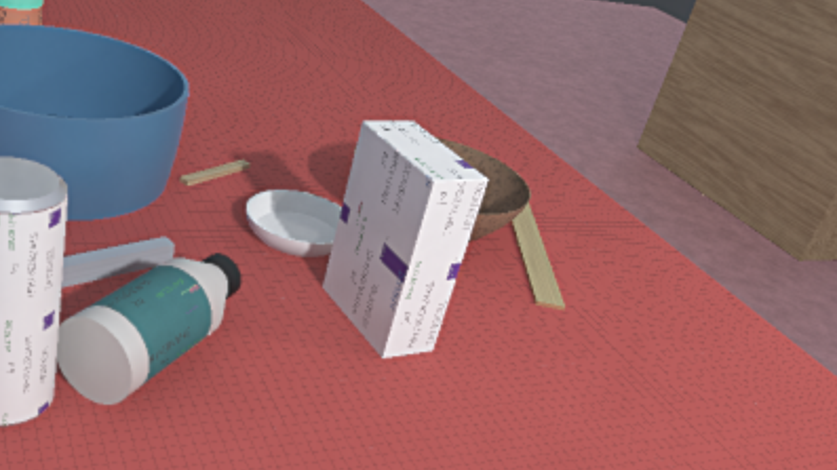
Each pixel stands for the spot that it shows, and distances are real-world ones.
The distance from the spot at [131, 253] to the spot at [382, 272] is 172 millimeters.
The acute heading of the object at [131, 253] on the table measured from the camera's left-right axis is 46 degrees.
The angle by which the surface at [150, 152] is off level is 86 degrees.
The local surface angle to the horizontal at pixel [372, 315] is 90 degrees.
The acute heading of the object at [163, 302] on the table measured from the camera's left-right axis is 68 degrees.
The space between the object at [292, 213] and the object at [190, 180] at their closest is 63 millimeters.
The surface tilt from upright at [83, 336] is 0 degrees.
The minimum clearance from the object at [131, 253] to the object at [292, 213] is 73 millimeters.
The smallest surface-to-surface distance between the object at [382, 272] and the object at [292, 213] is 32 millimeters.
